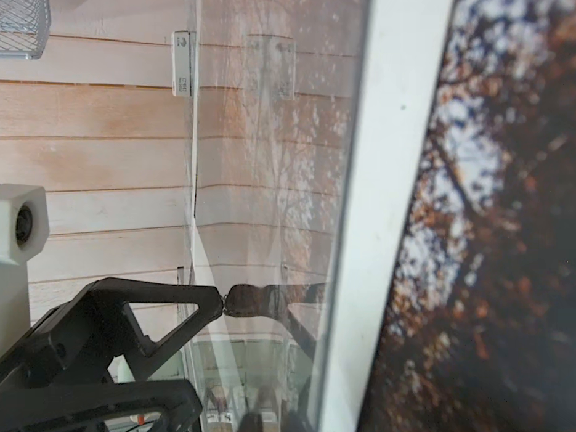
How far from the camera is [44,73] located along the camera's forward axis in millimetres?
464

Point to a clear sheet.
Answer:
[272,27]

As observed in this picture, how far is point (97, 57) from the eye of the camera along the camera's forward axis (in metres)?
0.473

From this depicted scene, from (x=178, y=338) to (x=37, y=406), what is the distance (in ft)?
0.347

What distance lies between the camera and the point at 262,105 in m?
0.158

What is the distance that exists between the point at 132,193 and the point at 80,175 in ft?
0.231

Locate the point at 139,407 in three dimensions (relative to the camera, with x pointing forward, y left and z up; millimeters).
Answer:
(163, 59, -70)

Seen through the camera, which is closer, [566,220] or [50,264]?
[566,220]

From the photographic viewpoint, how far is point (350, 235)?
0.315ft

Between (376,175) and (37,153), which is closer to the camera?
(376,175)

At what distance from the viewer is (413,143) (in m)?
0.072

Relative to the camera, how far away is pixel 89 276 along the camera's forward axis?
618 mm

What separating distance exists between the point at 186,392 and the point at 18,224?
0.353 ft

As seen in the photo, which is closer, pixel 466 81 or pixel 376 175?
pixel 466 81

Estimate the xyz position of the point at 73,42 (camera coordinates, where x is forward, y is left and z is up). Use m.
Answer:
(0.457, 0.247, 0.187)

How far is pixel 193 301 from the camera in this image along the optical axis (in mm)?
251

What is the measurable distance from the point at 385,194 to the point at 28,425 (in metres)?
0.153

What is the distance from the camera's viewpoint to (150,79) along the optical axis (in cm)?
50.3
